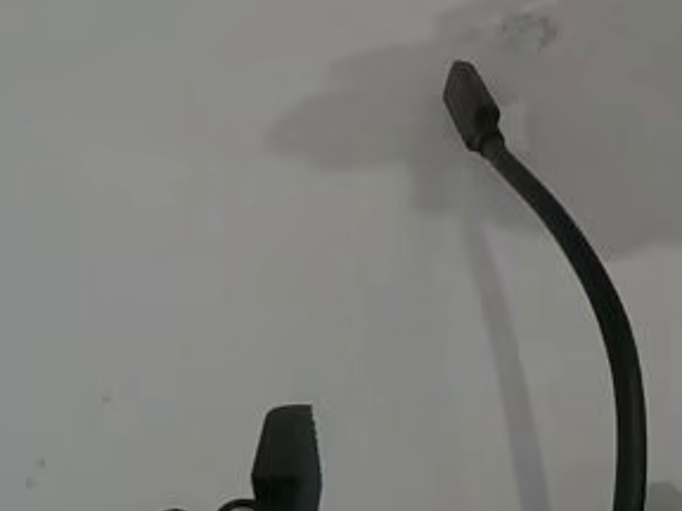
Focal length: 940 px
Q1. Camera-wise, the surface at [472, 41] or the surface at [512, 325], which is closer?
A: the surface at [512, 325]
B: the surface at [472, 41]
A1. A

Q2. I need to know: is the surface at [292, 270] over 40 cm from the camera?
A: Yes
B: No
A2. B

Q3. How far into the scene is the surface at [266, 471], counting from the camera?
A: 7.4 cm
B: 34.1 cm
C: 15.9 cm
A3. C

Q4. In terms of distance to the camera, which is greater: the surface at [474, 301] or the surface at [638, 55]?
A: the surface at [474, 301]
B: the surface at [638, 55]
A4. B

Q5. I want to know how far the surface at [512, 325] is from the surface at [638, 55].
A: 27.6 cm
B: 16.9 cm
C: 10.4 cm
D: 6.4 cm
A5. C

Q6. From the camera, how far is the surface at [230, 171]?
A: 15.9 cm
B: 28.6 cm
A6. B

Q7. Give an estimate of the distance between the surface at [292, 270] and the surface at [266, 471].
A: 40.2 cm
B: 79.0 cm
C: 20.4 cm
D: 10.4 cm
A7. D

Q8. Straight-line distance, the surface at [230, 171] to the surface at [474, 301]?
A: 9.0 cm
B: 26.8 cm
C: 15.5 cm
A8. A

